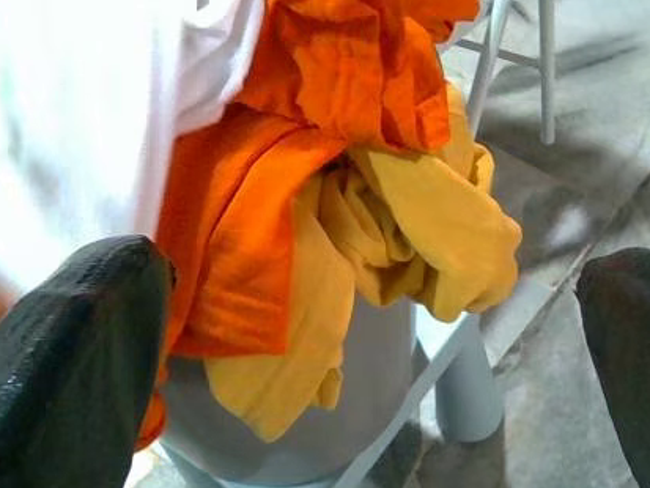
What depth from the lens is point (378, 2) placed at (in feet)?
0.852

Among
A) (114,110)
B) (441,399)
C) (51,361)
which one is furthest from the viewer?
(441,399)

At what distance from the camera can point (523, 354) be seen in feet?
2.897

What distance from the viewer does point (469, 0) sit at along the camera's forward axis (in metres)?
0.328

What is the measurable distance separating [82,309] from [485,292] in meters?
0.233

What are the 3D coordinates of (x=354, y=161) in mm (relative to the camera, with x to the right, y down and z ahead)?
(13, -36, 282)

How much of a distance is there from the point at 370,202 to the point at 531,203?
831 mm

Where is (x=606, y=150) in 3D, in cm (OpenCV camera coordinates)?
(49.6, -16.4, 110.5)

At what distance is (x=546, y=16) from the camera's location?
88.6 cm

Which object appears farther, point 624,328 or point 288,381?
point 288,381

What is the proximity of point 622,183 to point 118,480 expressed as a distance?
1110mm

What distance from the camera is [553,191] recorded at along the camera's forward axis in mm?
1065

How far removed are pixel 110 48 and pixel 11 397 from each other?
0.205 m

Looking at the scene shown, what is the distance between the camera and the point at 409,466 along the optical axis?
0.811 metres

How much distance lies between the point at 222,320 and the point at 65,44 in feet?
0.393

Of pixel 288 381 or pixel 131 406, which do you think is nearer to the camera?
pixel 131 406

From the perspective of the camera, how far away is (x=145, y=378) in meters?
0.091

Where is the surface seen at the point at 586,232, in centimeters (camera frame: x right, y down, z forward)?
(41.6, -1.8, 99.8)

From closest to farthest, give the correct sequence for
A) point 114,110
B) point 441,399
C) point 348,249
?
point 114,110, point 348,249, point 441,399

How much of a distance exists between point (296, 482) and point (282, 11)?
38.4 cm

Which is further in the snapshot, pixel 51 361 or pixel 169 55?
pixel 169 55

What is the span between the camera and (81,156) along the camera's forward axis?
0.778 ft

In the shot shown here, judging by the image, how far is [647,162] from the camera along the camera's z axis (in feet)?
3.510
